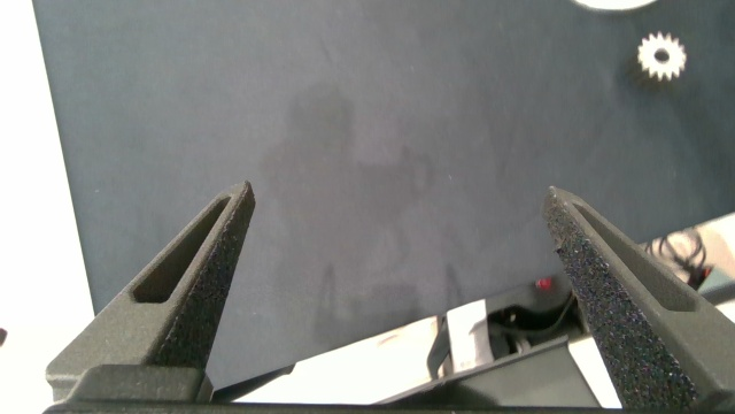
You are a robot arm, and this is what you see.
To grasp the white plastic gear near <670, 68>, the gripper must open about 4 centimetres.
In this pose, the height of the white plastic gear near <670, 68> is 3 centimetres.
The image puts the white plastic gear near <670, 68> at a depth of 33 centimetres.
